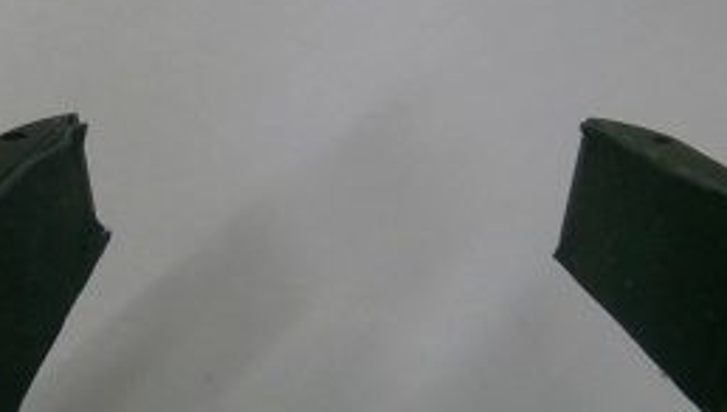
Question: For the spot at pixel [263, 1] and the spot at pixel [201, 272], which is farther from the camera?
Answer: The more distant is the spot at pixel [263, 1].

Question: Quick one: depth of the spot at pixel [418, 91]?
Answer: Approximately 17.1 centimetres.

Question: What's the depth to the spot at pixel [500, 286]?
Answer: Roughly 15.7 centimetres from the viewpoint.

